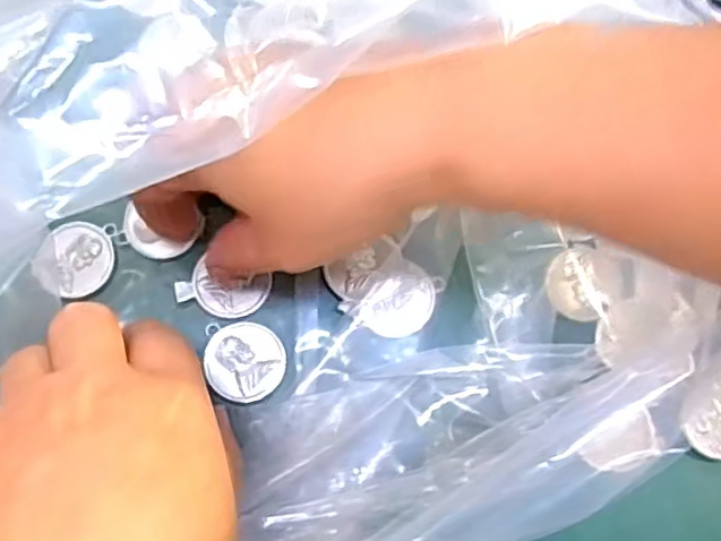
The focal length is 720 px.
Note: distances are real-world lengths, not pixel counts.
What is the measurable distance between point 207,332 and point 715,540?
0.631ft

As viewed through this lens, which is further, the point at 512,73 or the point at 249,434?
the point at 249,434

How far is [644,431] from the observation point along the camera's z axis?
0.677ft

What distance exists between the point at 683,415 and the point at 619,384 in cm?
6.2

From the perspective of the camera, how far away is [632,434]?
207mm

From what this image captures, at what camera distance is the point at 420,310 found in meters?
0.267

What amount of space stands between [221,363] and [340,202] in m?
0.094

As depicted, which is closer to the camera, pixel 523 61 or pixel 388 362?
pixel 523 61

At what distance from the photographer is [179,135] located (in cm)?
15.0

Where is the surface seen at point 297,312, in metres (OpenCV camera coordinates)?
(-0.024, 0.016, 0.268)

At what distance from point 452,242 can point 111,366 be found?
0.132 metres

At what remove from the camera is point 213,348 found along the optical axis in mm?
261

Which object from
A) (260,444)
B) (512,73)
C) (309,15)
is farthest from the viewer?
(260,444)

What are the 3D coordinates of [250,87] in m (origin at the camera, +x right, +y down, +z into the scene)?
(-0.024, -0.039, 0.154)

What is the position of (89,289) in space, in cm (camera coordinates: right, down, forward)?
(-10.1, 0.7, 26.6)

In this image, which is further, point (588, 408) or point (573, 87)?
point (588, 408)

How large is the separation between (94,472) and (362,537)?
81 millimetres

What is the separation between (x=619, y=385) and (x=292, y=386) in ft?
0.366

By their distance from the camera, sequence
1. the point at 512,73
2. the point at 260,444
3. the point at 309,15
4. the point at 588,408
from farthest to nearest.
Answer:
the point at 260,444
the point at 588,408
the point at 512,73
the point at 309,15

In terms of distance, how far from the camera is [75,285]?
0.267 meters

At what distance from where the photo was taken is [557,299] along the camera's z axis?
272 mm

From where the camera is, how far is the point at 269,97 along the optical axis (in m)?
0.156

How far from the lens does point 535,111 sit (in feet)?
0.581
